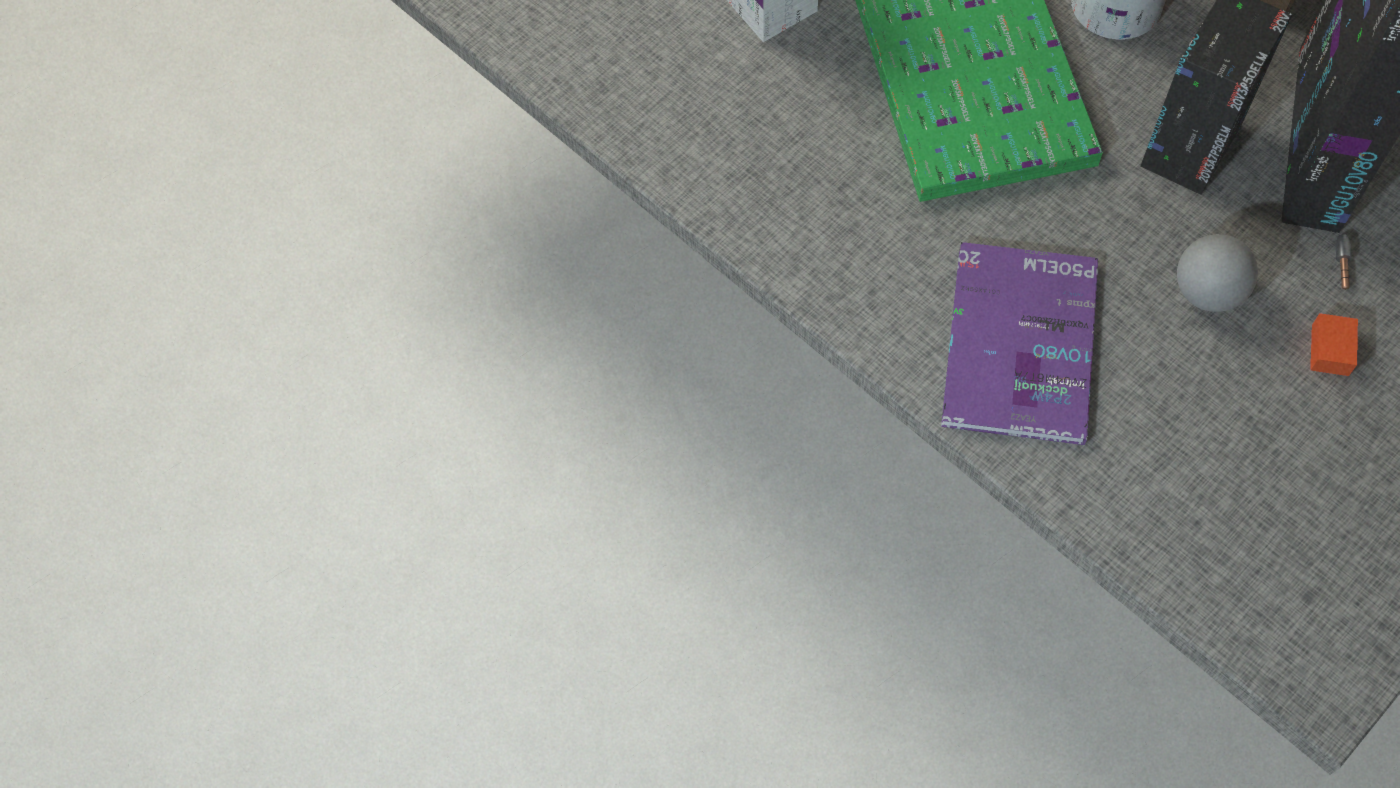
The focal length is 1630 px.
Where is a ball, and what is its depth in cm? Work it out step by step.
Location: (1217, 273)
Edge pixels: (1177, 273), (1257, 273)
Size in the image = 1257 − 1177 = 80 px
Physical size ≈ 6.5 cm
Distance from the camera = focal length × physical size / size in the image = 1630 × 6.5 / 80 = 132.4 cm
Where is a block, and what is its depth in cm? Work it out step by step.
Location: (1334, 344)
Edge pixels: (1333, 373), (1335, 316)
Size in the image = √((1335 − 1333)² + (373 − 316)²) = 57 px
Physical size ≈ 5.0 cm
Distance from the camera = focal length × physical size / size in the image = 1630 × 5.0 / 57 = 143.0 cm
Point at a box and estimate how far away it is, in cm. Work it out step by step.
Location: (1213, 90)
Edge pixels: (1175, 72), (1249, 105)
Size in the image = √((1249 − 1175)² + (105 − 72)²) = 81 px
Physical size ≈ 6.6 cm
Distance from the camera = focal length × physical size / size in the image = 1630 × 6.6 / 81 = 132.8 cm
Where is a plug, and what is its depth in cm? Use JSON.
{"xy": [1343, 258], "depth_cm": 143.1}
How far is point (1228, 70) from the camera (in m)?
1.338
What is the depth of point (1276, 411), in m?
1.381
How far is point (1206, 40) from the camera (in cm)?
135.1
